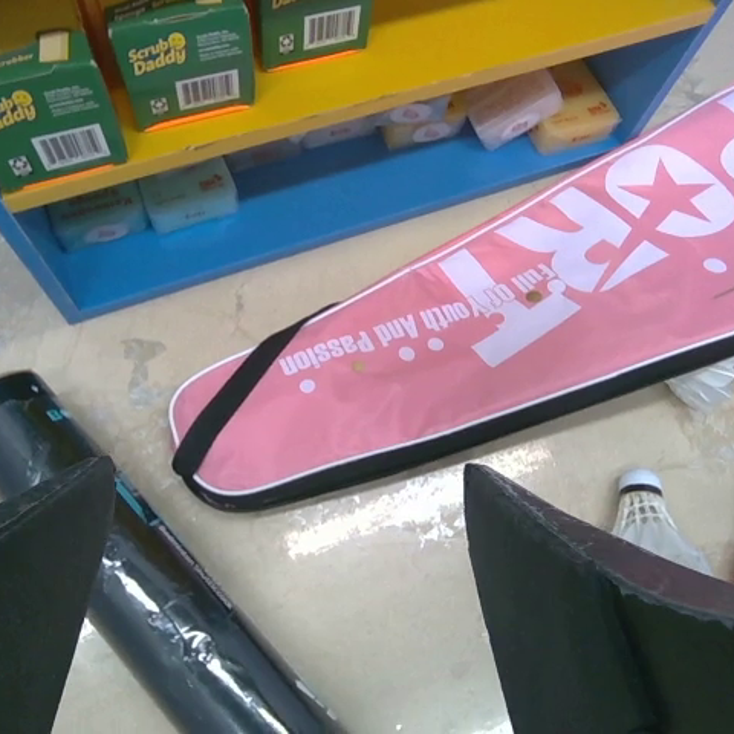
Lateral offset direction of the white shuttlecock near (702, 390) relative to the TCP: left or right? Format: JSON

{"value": "right"}

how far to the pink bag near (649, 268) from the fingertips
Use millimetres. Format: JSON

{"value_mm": 402}

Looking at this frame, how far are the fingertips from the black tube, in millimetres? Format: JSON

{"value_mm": 223}

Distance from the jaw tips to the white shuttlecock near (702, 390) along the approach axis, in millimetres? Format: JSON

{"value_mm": 185}

